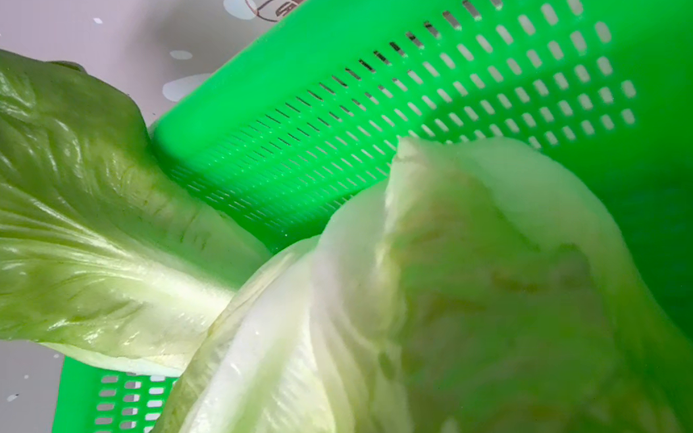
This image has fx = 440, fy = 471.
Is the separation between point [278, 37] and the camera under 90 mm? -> No
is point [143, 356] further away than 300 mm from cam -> No
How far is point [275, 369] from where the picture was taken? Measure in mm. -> 177 mm
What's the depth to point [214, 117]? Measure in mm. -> 222 mm
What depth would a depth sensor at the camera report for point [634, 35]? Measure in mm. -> 110 mm
